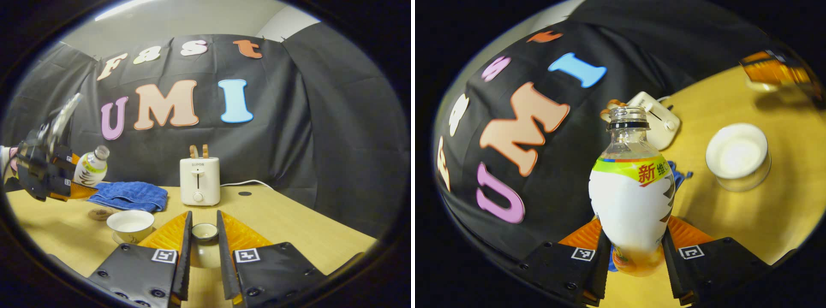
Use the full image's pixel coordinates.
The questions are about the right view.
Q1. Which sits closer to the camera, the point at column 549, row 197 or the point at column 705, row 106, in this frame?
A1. the point at column 705, row 106

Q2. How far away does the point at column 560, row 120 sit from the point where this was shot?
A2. about 59.7 cm

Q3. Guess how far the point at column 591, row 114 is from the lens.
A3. about 65.8 cm

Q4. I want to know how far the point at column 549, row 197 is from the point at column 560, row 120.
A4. about 41.6 cm

